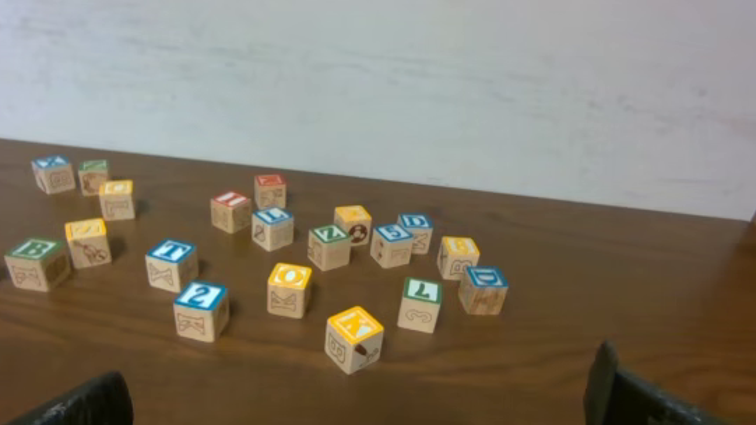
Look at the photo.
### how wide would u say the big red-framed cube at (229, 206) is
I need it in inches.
1.5 in

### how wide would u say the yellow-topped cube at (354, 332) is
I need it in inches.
1.7 in

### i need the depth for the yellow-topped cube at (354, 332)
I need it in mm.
310 mm

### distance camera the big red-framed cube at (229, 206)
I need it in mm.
447 mm

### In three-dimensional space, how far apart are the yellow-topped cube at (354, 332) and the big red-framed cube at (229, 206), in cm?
20.9 cm

